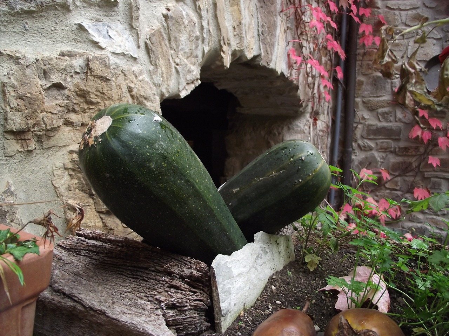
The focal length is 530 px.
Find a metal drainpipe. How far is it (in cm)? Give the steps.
Position in the image: (337, 105)
Edges: (332, 204), (337, 0)
Apparent size = √((337 − 332)² + (204 − 0)²) = 204 px
Actual size ≈ 92.7 cm
Depth = focal length × actual size ÷ apparent size = 530 × 92.7 ÷ 204 = 240.8 cm
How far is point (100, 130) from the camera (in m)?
1.17
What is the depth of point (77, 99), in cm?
127.0
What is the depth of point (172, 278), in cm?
119.7
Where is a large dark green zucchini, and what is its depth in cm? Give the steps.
Position in the image: (156, 183)
Edges: (93, 117), (225, 253)
Apparent size = √((225 − 93)² + (253 − 117)²) = 190 px
Actual size ≈ 42.3 cm
Depth = focal length × actual size ÷ apparent size = 530 × 42.3 ÷ 190 = 118.0 cm
